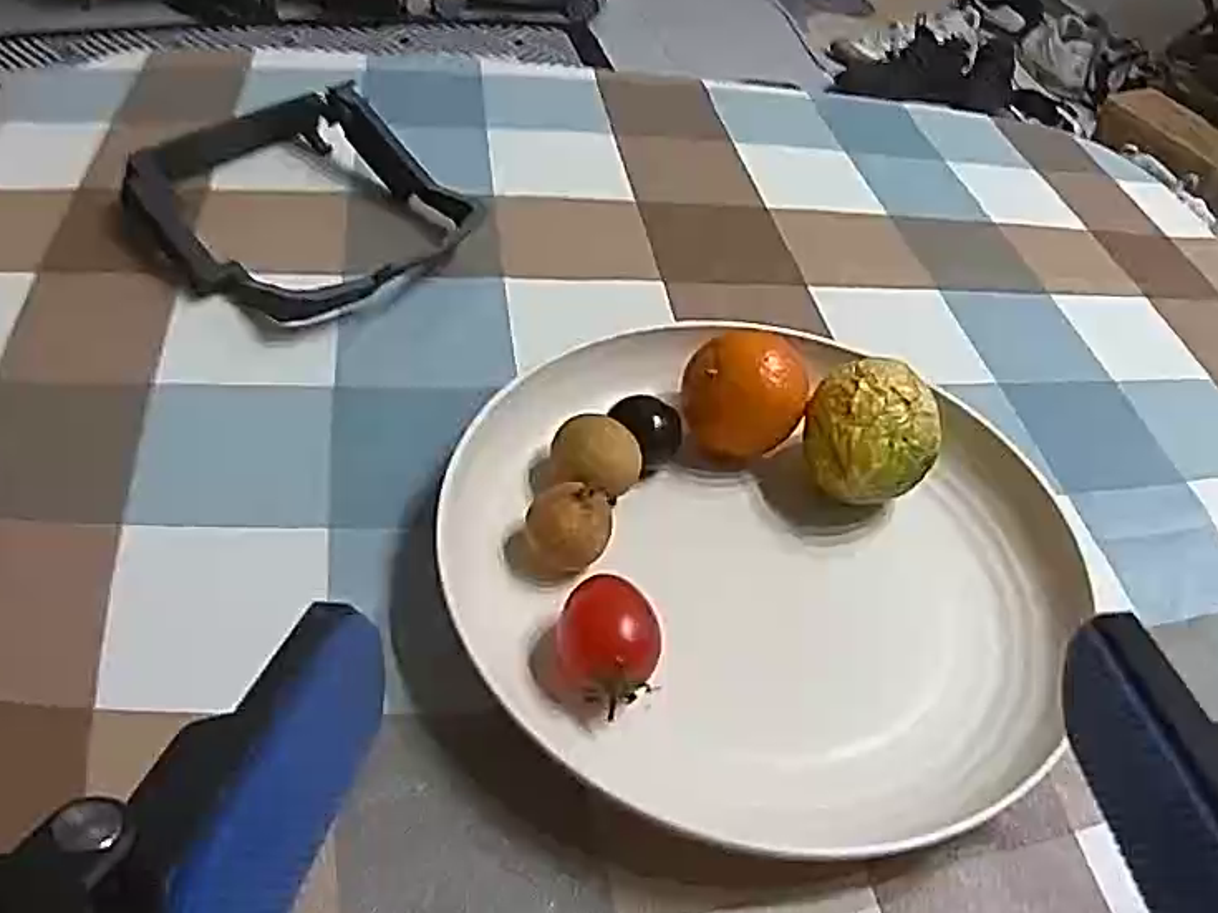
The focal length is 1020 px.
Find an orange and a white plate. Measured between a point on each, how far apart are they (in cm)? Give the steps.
Orange: at (744, 383), depth: about 32.5 cm
White plate: at (854, 690), depth: about 28.0 cm
Gap across the image: about 9.2 cm
Depth gap = 32.5 - 28.0 = 4.5 cm
Straight-line distance = sqrt(gap across the image^2 + depth gap^2) = sqrt(9.2^2 + 4.5^2) = 10.2 cm
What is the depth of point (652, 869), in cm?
22.8
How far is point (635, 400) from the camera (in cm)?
32.7
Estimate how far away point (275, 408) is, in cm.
32.1
